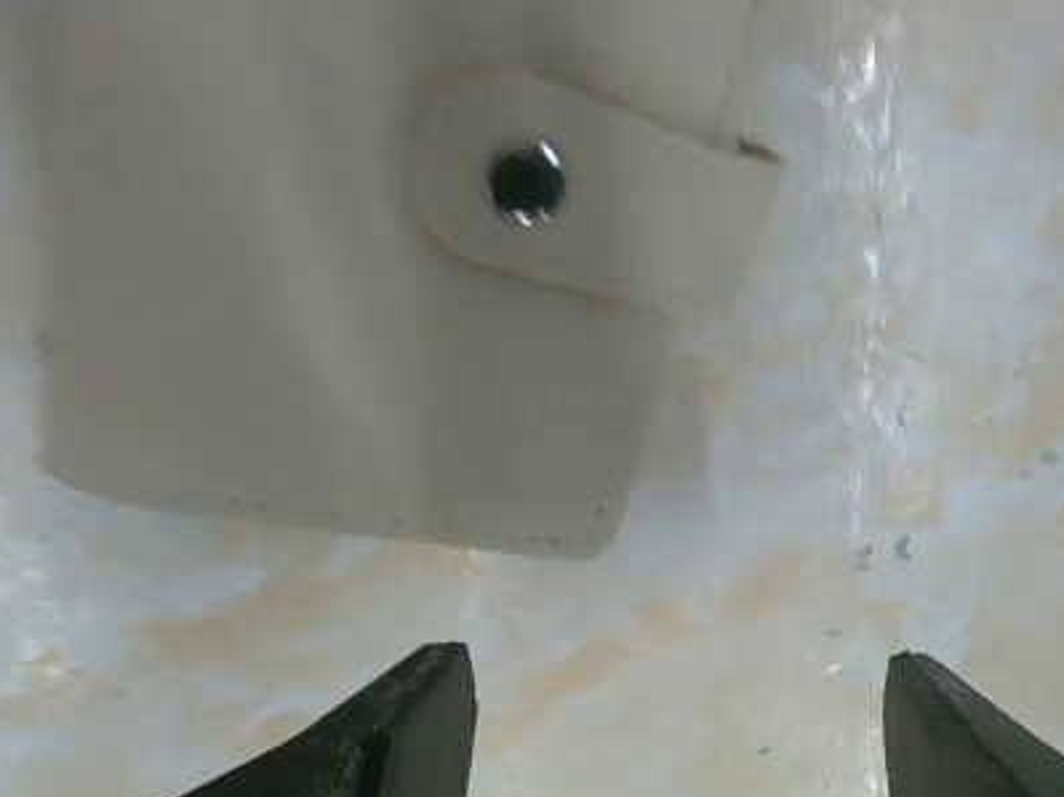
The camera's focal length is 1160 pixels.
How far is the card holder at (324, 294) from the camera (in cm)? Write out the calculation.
Real size ≈ 9.3 cm
Edge pixels: (44, 225), (764, 225)
Apparent size = 764 − 44 = 720 px
Distance = focal length × real size / apparent size = 1160 × 9.3 / 720 = 15.0 cm
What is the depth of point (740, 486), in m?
0.180
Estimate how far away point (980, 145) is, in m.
0.162
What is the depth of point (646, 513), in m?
0.179
